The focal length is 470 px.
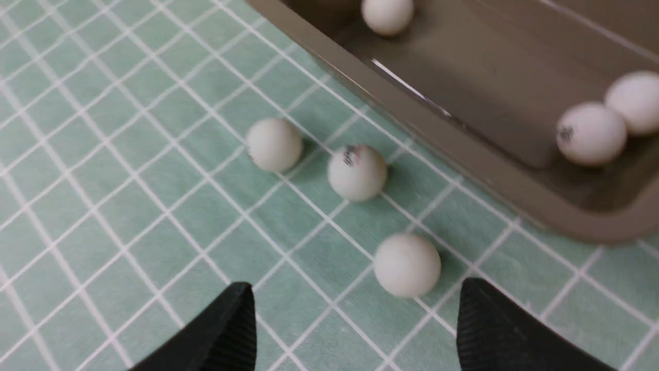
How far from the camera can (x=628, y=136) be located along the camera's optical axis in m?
0.32

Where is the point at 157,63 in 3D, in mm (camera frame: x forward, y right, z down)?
(433, -168, -121)

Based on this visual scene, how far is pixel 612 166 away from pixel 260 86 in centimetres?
28.0

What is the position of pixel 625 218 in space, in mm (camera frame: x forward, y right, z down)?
(224, 136, 12)

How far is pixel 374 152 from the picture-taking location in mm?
317

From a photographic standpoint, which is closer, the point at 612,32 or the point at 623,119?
the point at 623,119

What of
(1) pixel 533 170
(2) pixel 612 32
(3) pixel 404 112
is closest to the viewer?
(3) pixel 404 112

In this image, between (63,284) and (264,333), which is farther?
(63,284)

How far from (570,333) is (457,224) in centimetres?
9.4

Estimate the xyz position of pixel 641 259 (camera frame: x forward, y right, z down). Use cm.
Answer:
(29.7, 19.1, 4.2)

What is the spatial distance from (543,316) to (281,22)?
25.4cm

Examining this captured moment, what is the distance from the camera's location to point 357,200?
0.32m

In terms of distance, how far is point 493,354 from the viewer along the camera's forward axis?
0.306 ft

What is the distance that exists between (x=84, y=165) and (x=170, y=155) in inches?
2.93

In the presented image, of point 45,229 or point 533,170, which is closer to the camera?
point 533,170

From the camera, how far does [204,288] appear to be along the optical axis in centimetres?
32.8

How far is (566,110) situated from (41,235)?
415mm

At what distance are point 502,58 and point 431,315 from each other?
22.3 centimetres

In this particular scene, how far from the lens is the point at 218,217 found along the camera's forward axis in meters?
0.35

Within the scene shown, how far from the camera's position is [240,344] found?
0.338 feet

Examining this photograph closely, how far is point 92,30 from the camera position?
0.47 metres

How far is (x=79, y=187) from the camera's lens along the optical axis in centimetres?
38.1

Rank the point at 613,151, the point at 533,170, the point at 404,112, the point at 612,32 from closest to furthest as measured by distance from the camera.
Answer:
the point at 404,112 → the point at 613,151 → the point at 533,170 → the point at 612,32
